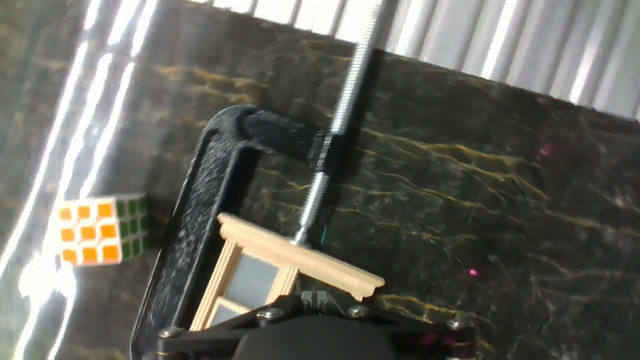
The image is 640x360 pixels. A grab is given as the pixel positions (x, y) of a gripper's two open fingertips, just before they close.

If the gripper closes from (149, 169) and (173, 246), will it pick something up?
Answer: No

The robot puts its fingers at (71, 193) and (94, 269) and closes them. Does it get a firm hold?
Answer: Yes

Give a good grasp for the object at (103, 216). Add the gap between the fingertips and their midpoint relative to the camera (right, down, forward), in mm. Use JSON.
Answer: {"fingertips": [[108, 182], [119, 271]], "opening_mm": 79, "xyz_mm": [-186, 46, 403]}

